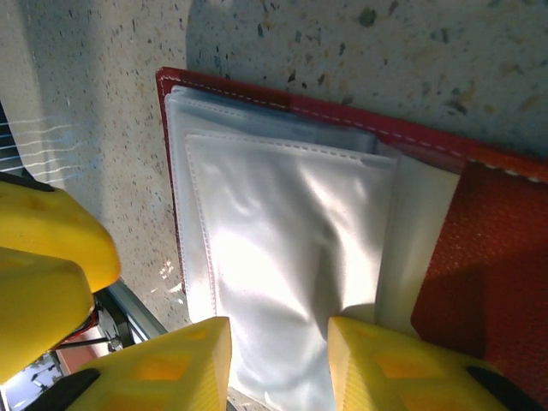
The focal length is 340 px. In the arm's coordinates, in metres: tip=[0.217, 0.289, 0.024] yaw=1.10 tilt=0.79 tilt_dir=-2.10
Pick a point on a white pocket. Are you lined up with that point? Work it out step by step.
White pocket: at (291, 240)
Spot straight below the gripper: (298, 319)
Error right in the picture ≈ -0.001 m
Error up in the picture ≈ 0.026 m
Picture right, in the arm's axes = (cos(yaw), sin(yaw)) = (cos(1.10), sin(1.10)) = (0.454, 0.891)
Picture up, in the arm's axes = (-sin(yaw), cos(yaw)) = (-0.891, 0.454)
Move = error right · picture right + error up · picture up = -0.001 · (0.454, 0.891) + 0.026 · (-0.891, 0.454) = (-0.024, 0.011) m
Goal = tip + move = (0.217, 0.289) + (-0.024, 0.011) = (0.193, 0.300) m
Length of the move = √((-0.024)² + 0.011²) = 0.026 m
Lined up (within 0.02 m)? 0.026 ≥ 0.02, so no
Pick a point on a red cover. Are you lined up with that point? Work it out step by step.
Red cover: at (488, 257)
Spot straight below the gripper: (298, 319)
Error right in the picture ≈ 0.041 m
Error up in the picture ≈ 0.038 m
Picture right, in the arm's axes = (cos(yaw), sin(yaw)) = (cos(1.10), sin(1.10)) = (0.454, 0.891)
Picture up, in the arm's axes = (-sin(yaw), cos(yaw)) = (-0.891, 0.454)
Move = error right · picture right + error up · picture up = 0.041 · (0.454, 0.891) + 0.038 · (-0.891, 0.454) = (-0.015, 0.054) m
Goal = tip + move = (0.217, 0.289) + (-0.015, 0.054) = (0.202, 0.343) m
Length of the move = √((-0.015)² + 0.054²) = 0.056 m
Lined up (within 0.02 m)? 0.056 ≥ 0.02, so no
